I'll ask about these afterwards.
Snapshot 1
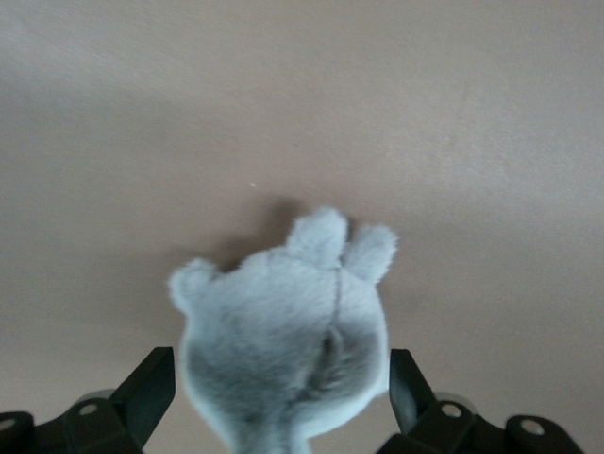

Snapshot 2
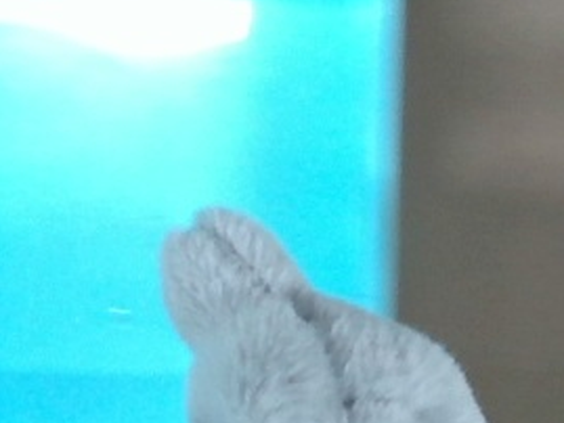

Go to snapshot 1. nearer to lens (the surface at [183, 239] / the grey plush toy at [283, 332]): grey plush toy at [283, 332]
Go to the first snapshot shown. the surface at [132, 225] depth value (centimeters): 17.7
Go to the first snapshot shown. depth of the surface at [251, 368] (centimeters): 13.9
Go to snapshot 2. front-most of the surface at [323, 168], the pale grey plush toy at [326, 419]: pale grey plush toy at [326, 419]
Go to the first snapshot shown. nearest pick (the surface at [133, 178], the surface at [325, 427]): surface at [325, 427]
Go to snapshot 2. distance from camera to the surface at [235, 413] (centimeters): 14.3
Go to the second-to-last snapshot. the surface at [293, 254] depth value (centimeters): 15.1
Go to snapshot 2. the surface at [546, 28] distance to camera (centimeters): 33.5
